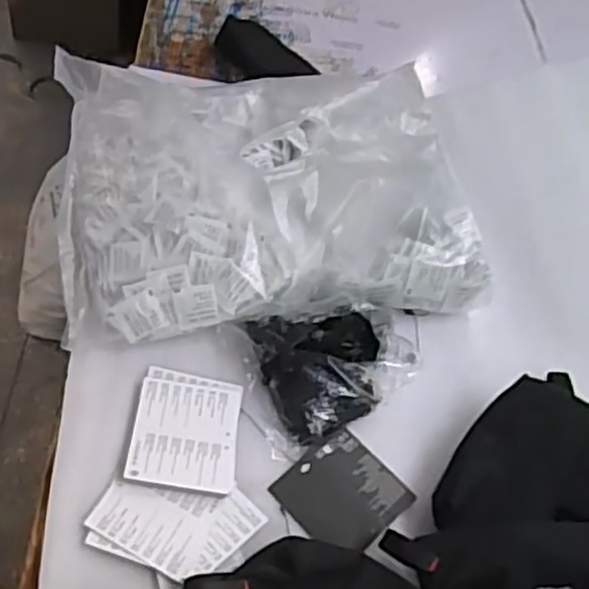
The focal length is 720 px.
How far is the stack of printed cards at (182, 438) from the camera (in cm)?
63.5
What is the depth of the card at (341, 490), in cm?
61.9
